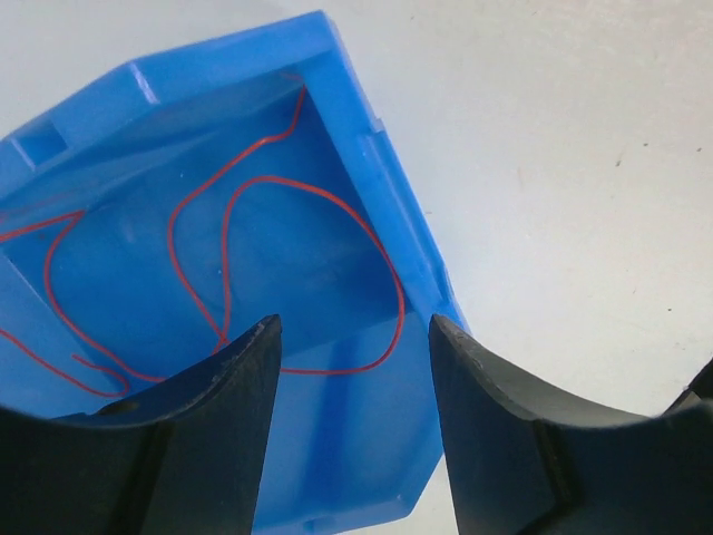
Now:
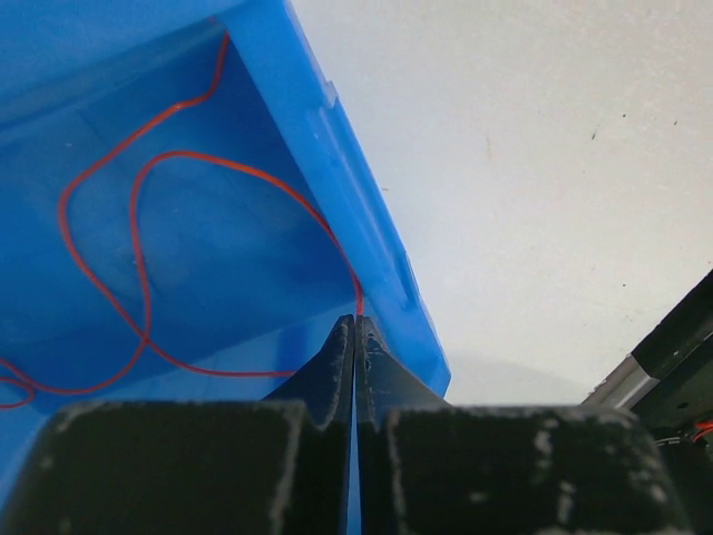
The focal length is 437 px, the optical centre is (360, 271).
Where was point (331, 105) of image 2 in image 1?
[376, 131]
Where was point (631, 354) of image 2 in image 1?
[688, 387]
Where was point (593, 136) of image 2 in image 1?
[617, 164]
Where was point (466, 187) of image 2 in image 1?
[501, 211]
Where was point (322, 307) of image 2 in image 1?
[373, 319]
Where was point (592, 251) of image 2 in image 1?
[630, 273]
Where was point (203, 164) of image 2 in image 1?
[280, 190]
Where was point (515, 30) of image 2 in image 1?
[536, 76]
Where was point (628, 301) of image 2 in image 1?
[677, 327]
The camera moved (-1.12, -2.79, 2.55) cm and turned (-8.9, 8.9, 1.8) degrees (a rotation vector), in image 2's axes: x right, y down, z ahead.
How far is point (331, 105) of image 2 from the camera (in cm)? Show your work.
In image 1: (376, 131)
Lens distortion: small
With the camera's turn undone = (376, 131) rotated by (8.9, -8.9, -1.8) degrees = (301, 51)
Shift in y = 51 - 105 = -54 px
Pixels from centre = 51 - 271 = -220 px
Depth = (focal length * move down - pixels from centre * move ahead) / shift = (437 * (-2.79) - (-220) * 2.55) / (-54) = (-1219.23 - (-561)) / (-54) = -658.23 / (-54) = 12.2 cm
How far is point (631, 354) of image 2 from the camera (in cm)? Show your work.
In image 1: (688, 387)
Lens distortion: small
With the camera's turn undone = (688, 387) rotated by (8.9, -8.9, -1.8) degrees = (588, 301)
Shift in y = 301 - 354 = -53 px
Pixels from centre = 301 - 271 = 30 px
Depth = (focal length * move down - pixels from centre * move ahead) / shift = (437 * (-2.79) - 30 * 2.55) / (-53) = (-1219.23 - 76.5) / (-53) = -1295.73 / (-53) = 24.4 cm
